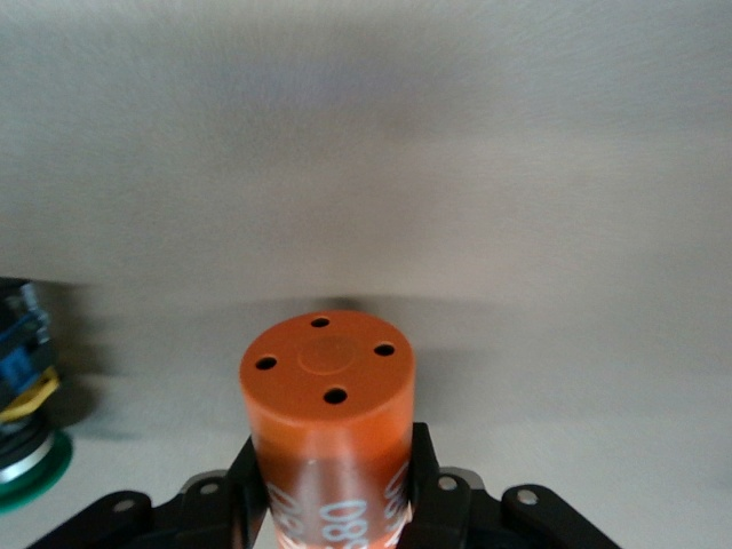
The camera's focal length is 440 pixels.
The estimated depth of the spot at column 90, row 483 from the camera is 7.8 inches.
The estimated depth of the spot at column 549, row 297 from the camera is 5.7 inches.
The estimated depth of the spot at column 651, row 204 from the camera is 5.0 inches.
